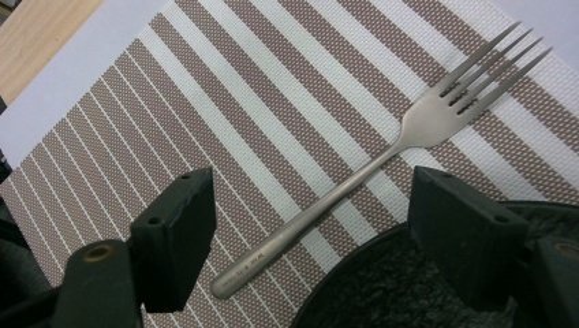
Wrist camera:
Prompt: In terms of depth, which comes first from the camera: the striped placemat at 226,103 or the steel fork at 369,170?
Response: steel fork

Prompt: From the steel fork at 369,170, how far is the striped placemat at 226,103 (inches)? Number only.
Response: 3.6

Prompt: What distance is pixel 354,308 from the camera at (inches)? Number only.
Response: 5.2

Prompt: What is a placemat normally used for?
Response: Protecting the table under a place setting.

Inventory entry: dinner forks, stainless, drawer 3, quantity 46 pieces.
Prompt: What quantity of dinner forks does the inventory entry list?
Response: 46 pieces

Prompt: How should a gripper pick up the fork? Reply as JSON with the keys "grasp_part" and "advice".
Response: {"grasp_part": "handle", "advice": "Close the jaws across the narrow handle, lift gently and keep the tines clear of other objects."}

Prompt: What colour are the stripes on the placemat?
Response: The placemat has brown and white stripes.

